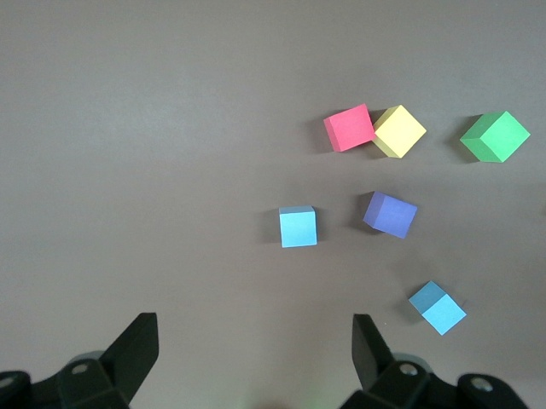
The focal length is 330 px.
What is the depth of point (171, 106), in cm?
58.1
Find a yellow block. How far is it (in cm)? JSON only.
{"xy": [398, 129], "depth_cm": 53.9}
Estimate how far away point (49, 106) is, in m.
0.577
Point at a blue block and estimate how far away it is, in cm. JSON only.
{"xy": [299, 219], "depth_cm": 56.2}
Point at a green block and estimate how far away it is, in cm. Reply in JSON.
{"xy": [496, 136], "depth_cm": 54.3}
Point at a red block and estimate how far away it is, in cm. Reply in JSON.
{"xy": [350, 128], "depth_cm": 53.8}
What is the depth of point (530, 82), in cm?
58.7
